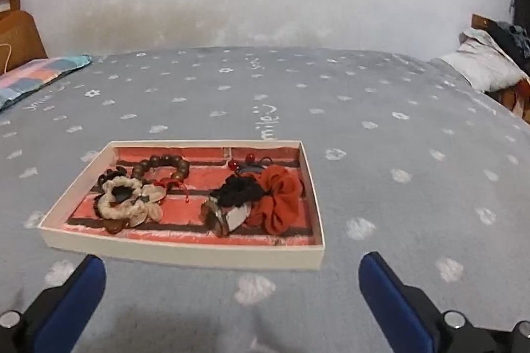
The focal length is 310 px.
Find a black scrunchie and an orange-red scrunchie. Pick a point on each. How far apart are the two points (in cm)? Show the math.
Black scrunchie: at (236, 191), depth ≈ 36.2 cm
Orange-red scrunchie: at (275, 212), depth ≈ 34.5 cm
Offset in the image plane ≈ 4.9 cm
Depth offset = 36.2 - 34.5 = 1.7 cm
Straight-line distance = √(offset in the image plane² + depth offset²) = √(4.9² + 1.7²) = 5.2 cm
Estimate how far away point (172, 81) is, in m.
0.972
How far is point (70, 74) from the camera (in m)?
1.210
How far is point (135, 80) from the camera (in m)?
1.009
